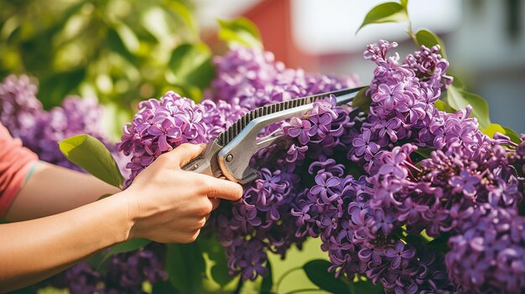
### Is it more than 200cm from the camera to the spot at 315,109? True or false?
false

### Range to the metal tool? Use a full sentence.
Measured from the camera, the metal tool is 82.1cm away.

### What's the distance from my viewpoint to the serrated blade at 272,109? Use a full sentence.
The serrated blade at 272,109 is at a depth of 83.5cm.

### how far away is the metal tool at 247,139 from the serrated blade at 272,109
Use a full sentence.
The distance from the serrated blade at 272,109 to the metal tool at 247,139 is 3.8cm.

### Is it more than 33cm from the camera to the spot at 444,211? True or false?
true

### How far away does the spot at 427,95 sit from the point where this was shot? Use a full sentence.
The spot at 427,95 sits 80.9cm from the camera.

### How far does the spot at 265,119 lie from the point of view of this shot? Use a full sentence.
The range from the camera to the spot at 265,119 is 82.2cm.

